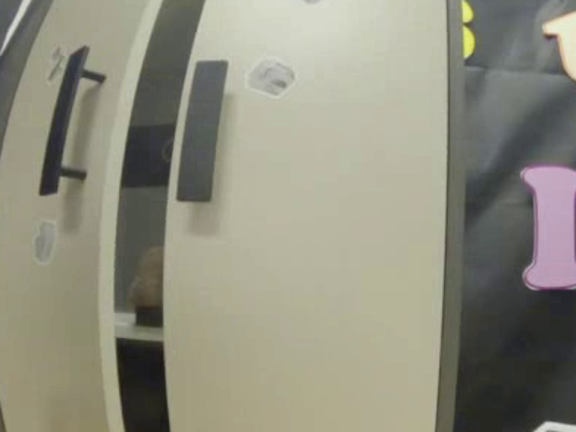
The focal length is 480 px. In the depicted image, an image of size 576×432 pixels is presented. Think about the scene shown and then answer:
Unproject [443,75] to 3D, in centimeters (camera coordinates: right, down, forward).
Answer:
(13.9, -15.7, 41.6)

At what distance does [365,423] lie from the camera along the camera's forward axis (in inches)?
14.53

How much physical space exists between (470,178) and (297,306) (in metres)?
0.657

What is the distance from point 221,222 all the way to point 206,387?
162 mm

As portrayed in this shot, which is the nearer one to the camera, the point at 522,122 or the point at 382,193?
the point at 382,193

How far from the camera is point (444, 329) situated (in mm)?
382

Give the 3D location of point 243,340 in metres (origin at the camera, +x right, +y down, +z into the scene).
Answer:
(-0.041, 0.118, 0.390)

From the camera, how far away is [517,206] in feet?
2.914

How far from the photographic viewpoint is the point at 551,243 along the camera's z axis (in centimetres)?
86.4

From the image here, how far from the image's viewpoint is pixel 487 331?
859 mm

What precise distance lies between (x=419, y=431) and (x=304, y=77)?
38.0 cm

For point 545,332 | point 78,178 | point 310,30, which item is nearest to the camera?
point 78,178

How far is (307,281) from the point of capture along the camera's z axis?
39.4 centimetres

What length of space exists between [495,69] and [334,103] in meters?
0.744

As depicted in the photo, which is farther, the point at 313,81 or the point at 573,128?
the point at 573,128

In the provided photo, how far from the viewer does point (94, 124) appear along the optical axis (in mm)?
353

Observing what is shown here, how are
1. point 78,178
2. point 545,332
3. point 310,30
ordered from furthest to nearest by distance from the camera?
point 545,332
point 310,30
point 78,178

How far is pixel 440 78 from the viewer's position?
1.366ft

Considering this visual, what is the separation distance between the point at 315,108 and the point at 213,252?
0.168 m

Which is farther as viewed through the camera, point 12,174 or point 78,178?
point 12,174

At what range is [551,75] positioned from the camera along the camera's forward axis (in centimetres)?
93.5

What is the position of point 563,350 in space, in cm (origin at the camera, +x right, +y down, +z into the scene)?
(57.8, 31.2, 83.1)

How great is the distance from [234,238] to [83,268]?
0.133m
